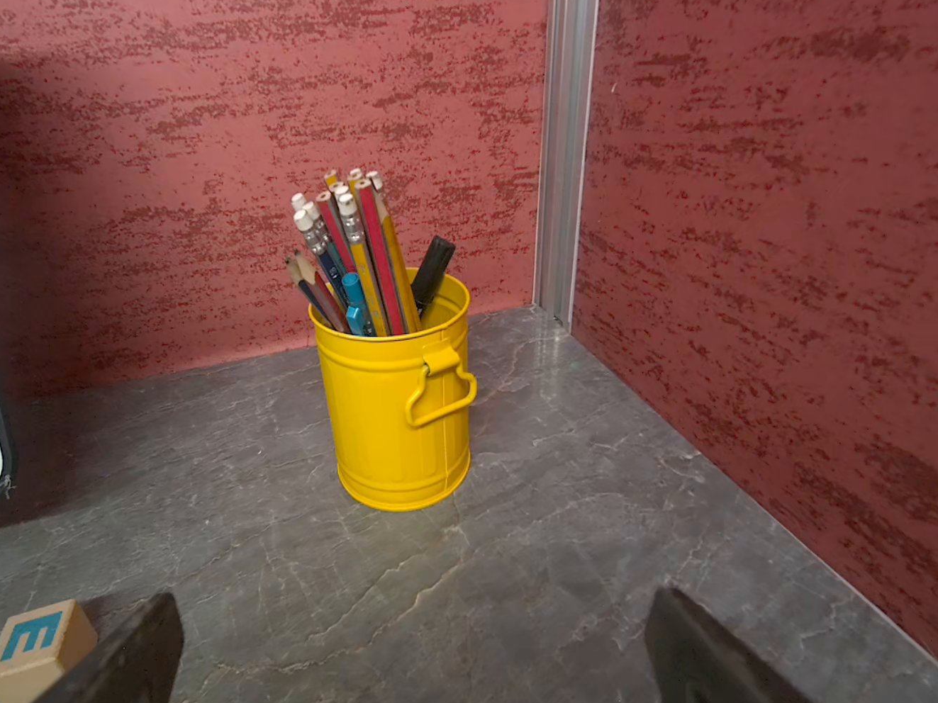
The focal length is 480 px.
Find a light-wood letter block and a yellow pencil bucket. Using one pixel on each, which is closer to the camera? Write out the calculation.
Light-wood letter block: at (45, 639), depth ≈ 21.0 cm
Yellow pencil bucket: at (400, 385), depth ≈ 25.0 cm
Comparison: 21.0 < 25.0
Closer: light-wood letter block
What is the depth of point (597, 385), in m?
0.38
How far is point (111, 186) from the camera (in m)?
0.40
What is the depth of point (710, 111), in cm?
32.1
